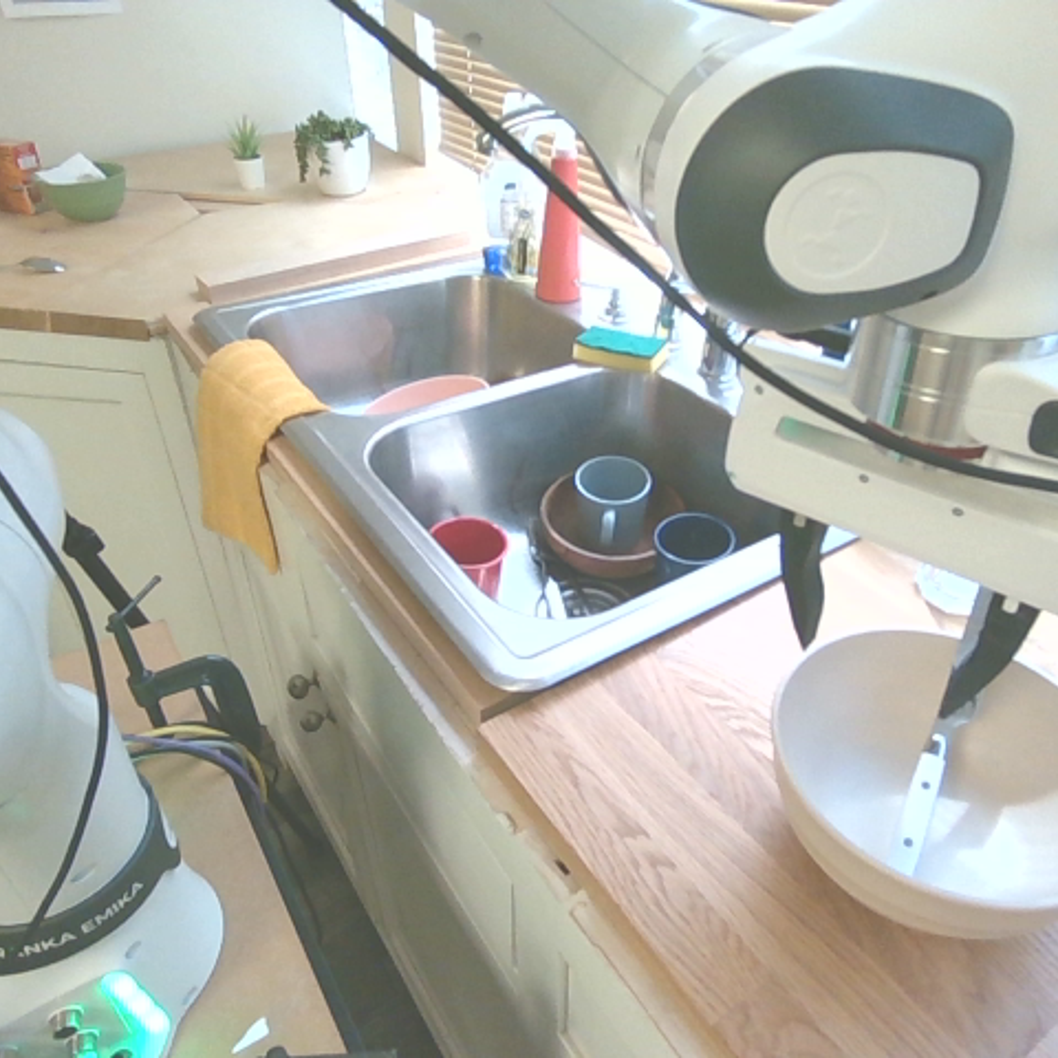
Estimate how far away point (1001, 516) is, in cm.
37.6
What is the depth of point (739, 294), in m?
0.298
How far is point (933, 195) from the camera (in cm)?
27.5
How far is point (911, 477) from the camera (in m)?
0.397
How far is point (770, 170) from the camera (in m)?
0.269
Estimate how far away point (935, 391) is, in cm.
34.4
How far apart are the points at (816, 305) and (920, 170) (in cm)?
4.9
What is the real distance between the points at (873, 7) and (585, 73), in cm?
12.3
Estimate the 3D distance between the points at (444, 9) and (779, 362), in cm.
21.3
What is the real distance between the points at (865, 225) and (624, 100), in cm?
13.3
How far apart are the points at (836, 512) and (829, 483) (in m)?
0.016
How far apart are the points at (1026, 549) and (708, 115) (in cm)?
23.1
